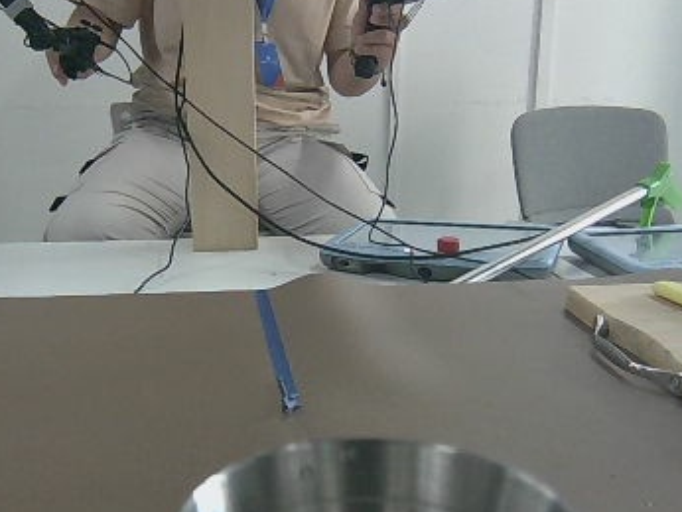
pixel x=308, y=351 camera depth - 57 cm
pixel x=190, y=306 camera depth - 67 cm
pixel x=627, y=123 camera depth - 233 cm
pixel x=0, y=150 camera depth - 246 cm
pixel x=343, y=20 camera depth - 174 cm
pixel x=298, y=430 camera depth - 46 cm
